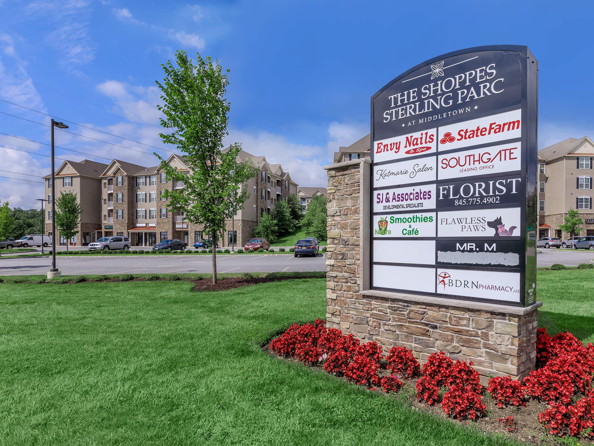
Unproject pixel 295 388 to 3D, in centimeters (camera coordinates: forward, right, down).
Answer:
(443, -2, 225)

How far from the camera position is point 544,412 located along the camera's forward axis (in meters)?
3.41

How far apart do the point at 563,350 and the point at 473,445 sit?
2.70 m

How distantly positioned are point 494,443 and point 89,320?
879 cm

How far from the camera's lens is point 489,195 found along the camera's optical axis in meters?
4.46

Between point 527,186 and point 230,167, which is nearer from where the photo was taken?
point 527,186

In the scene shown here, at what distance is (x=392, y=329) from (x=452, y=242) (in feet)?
5.70

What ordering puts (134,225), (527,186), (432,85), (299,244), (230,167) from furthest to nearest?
1. (134,225)
2. (299,244)
3. (230,167)
4. (432,85)
5. (527,186)

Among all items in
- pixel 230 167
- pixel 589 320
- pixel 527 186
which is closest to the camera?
pixel 527 186

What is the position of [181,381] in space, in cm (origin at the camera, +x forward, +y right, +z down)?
(471, -164, 226)

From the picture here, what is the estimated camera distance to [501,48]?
174 inches

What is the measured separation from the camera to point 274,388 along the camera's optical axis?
4.44 metres

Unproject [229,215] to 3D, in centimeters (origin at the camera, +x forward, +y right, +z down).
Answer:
(1340, -274, -30)

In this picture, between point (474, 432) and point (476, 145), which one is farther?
point (476, 145)

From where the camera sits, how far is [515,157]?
424cm

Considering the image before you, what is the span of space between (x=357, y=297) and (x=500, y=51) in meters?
4.35

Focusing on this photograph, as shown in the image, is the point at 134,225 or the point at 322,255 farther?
the point at 134,225

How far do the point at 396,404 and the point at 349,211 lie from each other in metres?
3.16

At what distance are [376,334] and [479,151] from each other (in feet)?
11.0

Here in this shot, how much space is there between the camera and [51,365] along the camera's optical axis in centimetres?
551

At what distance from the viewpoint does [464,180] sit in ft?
15.5

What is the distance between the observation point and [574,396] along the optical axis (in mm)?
3981

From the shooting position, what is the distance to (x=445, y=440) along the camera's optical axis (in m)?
3.23
